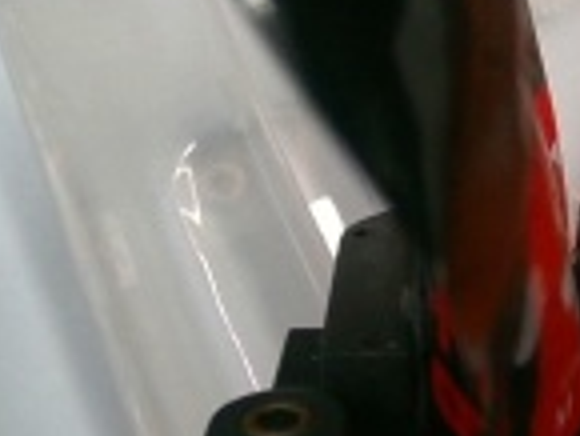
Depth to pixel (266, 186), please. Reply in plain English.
The camera sees pixel (266, 186) at a depth of 244mm.
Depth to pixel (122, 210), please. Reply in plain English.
The camera sees pixel (122, 210) at a depth of 245mm.
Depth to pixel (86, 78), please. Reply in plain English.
The camera sees pixel (86, 78) at a depth of 213mm.
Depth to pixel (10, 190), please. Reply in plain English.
The camera sees pixel (10, 190) at a depth of 252mm.
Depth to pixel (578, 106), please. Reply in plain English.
The camera sees pixel (578, 106) at a depth of 249mm.
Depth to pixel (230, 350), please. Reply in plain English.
The camera sees pixel (230, 350) at a depth of 224mm.
